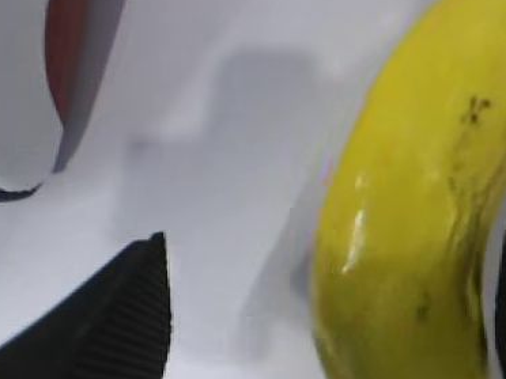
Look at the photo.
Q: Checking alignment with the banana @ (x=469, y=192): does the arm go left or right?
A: The banana @ (x=469, y=192)? right.
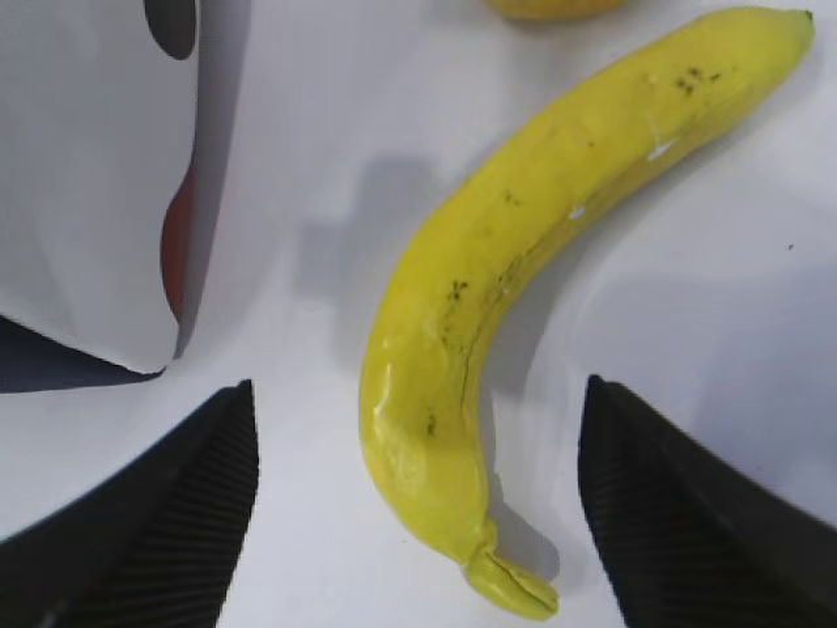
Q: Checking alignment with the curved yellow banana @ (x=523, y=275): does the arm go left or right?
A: The curved yellow banana @ (x=523, y=275)? right.
